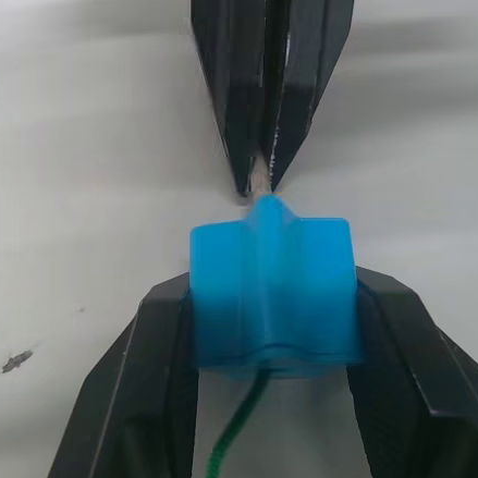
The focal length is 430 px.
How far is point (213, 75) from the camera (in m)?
0.089
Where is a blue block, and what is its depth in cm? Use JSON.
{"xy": [273, 277], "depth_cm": 7.7}
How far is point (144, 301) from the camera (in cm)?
7.5
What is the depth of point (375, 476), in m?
0.073
